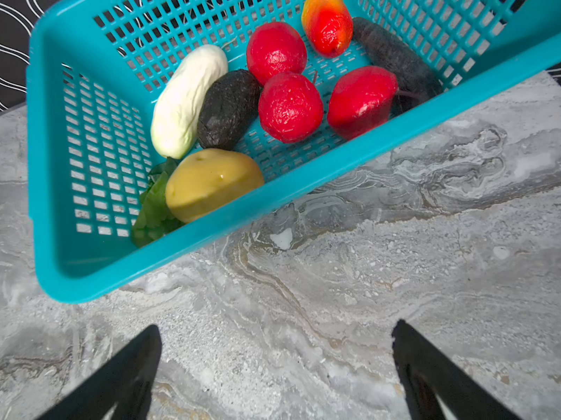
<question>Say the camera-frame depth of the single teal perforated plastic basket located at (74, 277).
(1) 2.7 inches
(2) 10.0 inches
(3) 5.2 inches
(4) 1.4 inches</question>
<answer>3</answer>
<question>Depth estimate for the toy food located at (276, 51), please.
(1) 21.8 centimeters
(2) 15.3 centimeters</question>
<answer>1</answer>
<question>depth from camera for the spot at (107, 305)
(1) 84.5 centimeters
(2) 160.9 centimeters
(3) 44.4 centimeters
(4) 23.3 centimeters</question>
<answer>4</answer>
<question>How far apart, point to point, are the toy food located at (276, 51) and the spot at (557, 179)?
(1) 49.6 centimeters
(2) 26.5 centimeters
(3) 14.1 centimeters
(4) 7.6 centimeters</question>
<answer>2</answer>
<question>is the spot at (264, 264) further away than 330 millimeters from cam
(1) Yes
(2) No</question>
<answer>2</answer>
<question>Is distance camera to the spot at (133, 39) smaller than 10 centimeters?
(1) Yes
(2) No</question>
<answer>2</answer>
